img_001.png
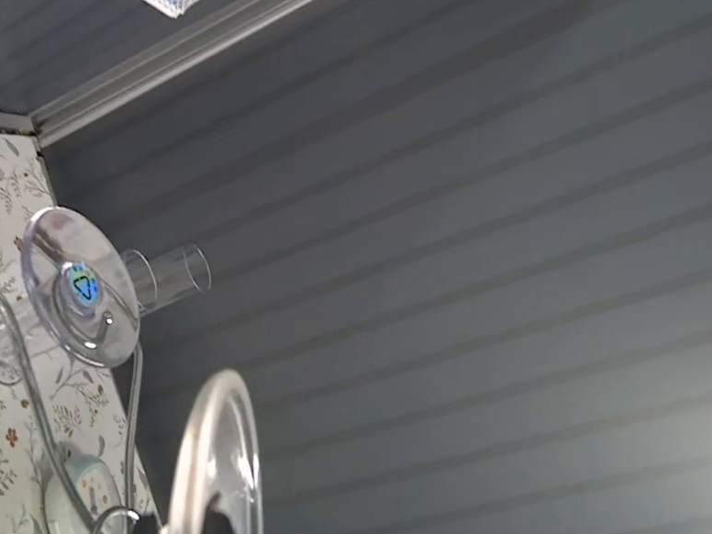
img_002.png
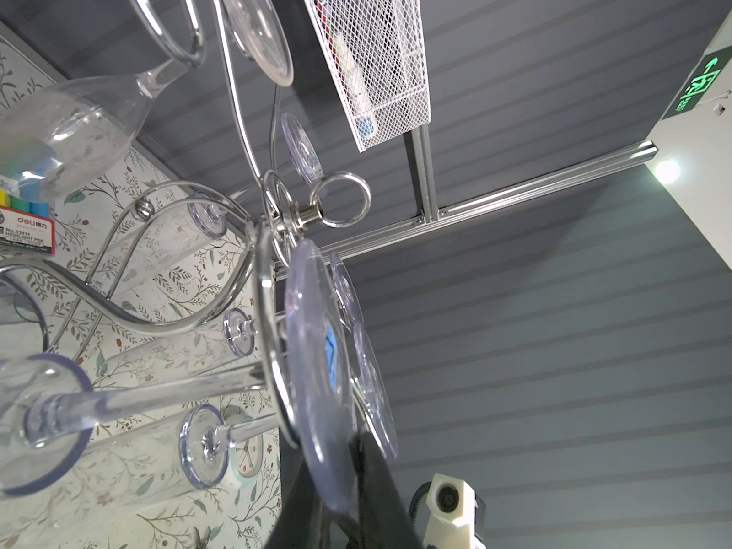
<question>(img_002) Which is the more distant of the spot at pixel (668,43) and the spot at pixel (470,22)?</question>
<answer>the spot at pixel (668,43)</answer>
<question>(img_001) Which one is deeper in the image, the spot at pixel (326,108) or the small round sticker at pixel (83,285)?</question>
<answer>It would be the spot at pixel (326,108).</answer>
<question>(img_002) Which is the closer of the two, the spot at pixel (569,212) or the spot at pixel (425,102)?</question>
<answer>the spot at pixel (425,102)</answer>
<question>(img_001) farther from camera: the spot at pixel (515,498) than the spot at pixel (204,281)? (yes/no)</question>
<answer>yes</answer>
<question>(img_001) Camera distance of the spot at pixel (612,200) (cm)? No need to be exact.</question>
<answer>77cm or so.</answer>
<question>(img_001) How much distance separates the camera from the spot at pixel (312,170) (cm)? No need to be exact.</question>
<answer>The camera is 80cm from the spot at pixel (312,170).</answer>
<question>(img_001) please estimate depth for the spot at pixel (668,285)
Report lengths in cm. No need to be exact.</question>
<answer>78cm from the camera.</answer>
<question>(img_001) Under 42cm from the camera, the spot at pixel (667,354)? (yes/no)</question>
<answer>no</answer>
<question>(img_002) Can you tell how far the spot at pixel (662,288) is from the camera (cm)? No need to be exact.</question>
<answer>The camera is 65cm from the spot at pixel (662,288).</answer>
